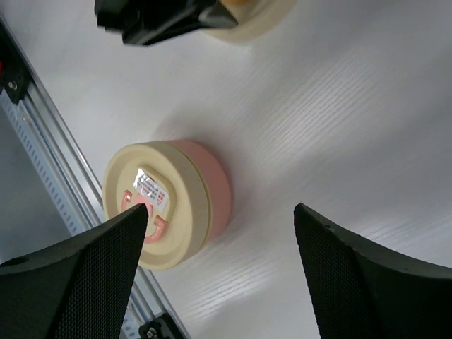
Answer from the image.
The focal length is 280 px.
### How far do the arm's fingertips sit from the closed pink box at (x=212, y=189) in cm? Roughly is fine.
9 centimetres

